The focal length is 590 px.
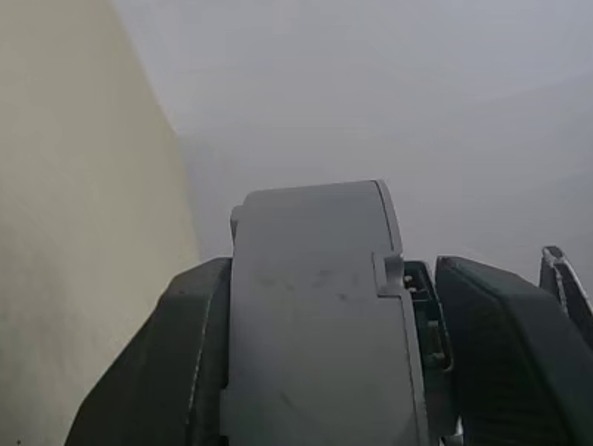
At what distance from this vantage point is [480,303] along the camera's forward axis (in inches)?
3.31

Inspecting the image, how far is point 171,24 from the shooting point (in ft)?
2.011

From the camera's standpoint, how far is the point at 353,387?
0.077 m

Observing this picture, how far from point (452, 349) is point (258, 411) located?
0.115 feet

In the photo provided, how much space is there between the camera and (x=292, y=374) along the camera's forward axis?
78 mm

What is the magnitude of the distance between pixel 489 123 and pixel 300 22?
0.350 metres

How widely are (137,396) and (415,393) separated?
0.116ft

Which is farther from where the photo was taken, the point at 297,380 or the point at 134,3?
the point at 134,3

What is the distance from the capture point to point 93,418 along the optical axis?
0.210 ft

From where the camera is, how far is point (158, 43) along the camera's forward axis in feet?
2.058

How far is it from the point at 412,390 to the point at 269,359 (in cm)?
1.9

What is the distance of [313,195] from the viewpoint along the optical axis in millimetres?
107

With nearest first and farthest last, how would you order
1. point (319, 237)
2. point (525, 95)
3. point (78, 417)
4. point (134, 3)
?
point (78, 417) → point (319, 237) → point (134, 3) → point (525, 95)

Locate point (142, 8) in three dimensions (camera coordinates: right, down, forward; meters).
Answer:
(-0.157, -0.220, 0.588)

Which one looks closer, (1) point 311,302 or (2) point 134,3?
(1) point 311,302

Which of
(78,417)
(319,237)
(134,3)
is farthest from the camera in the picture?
(134,3)

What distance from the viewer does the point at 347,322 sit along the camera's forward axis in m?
0.083

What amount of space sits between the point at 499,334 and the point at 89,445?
5.2cm

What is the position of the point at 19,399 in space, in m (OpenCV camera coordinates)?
(-0.098, 0.062, 0.200)

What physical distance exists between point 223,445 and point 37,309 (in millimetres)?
194

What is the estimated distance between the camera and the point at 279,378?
78 millimetres

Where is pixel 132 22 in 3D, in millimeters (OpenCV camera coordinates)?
(-171, -208, 599)
